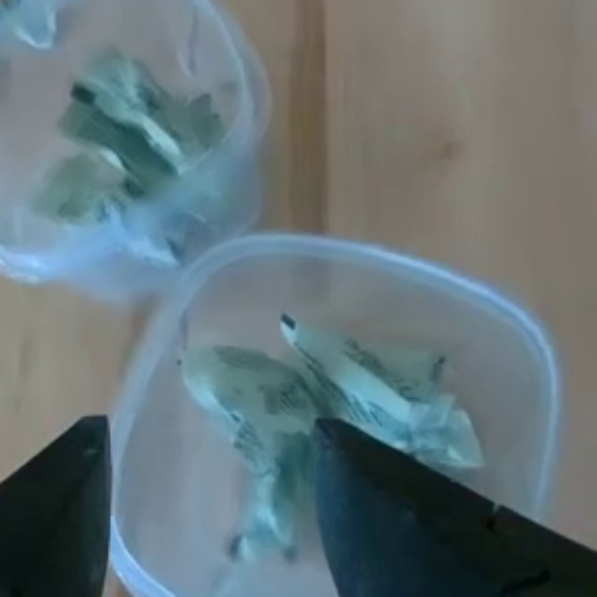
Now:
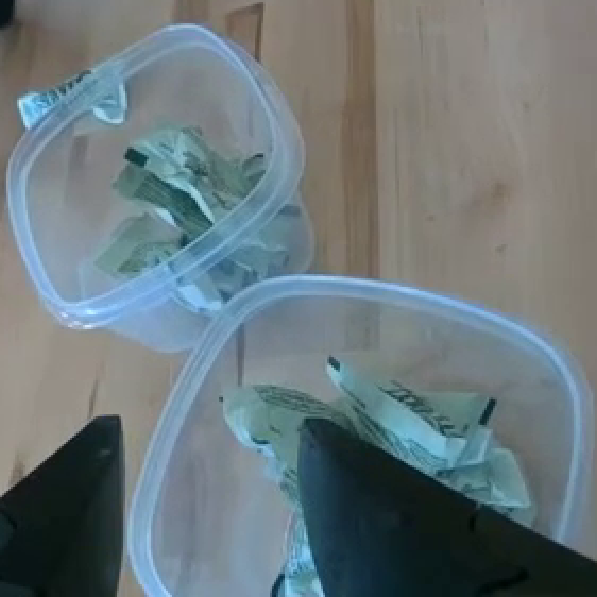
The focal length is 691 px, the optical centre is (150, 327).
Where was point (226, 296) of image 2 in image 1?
[174, 246]
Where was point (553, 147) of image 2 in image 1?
[502, 106]
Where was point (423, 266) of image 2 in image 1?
[374, 221]
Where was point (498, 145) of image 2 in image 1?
[449, 100]
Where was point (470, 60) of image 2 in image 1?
[423, 9]
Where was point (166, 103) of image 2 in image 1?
[106, 29]
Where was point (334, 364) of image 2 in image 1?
[289, 322]
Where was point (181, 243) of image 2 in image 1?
[126, 187]
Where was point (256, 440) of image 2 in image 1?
[223, 406]
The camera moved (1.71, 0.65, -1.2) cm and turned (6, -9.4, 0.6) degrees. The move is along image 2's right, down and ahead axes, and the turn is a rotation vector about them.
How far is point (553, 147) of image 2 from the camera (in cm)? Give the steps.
Same point in image 1: (502, 106)
Lens distortion: small
Without the rotation = (502, 106) rotated by (-6, 9.4, -0.6) degrees = (643, 161)
Disparity in x = 643 - 553 = 90 px
Pixels from centre = 643 - 150 = 493 px
Depth = (focal length * move right - pixels from centre * move ahead) / disparity = (691 * 1.71 - 493 * (-1.2)) / 90 = (1181.61 - (-591.6)) / 90 = 1773.21 / 90 = 19.7 cm
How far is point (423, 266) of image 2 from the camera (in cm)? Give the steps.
Same point in image 1: (374, 221)
Lens distortion: small
Without the rotation = (374, 221) rotated by (-6, 9.4, -0.6) degrees = (503, 286)
Disparity in x = 503 - 423 = 80 px
Pixels from centre = 503 - 150 = 353 px
Depth = (focal length * move right - pixels from centre * move ahead) / disparity = (691 * 1.71 - 353 * (-1.2)) / 80 = (1181.61 - (-423.6)) / 80 = 1605.21 / 80 = 20.1 cm
